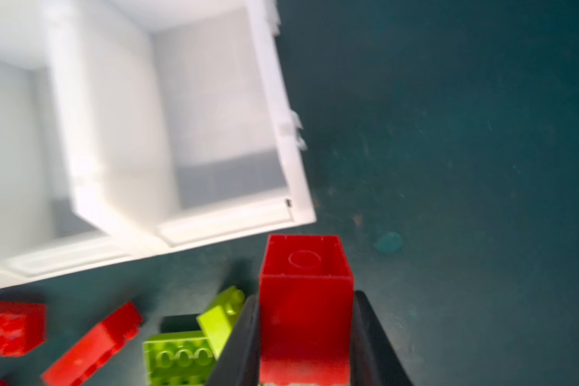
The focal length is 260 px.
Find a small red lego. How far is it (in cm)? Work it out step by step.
Location: (109, 335)
Edges: (82, 337), (105, 363)
Span in the image = √((105 − 82)² + (363 − 337)²) = 35 px
Actual span ≈ 2.6 cm
Distance = focal length × actual span / span in the image = 260 × 2.6 / 35 = 19.3 cm
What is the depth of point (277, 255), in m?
0.099
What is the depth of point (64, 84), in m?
0.150
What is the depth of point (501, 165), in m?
0.200
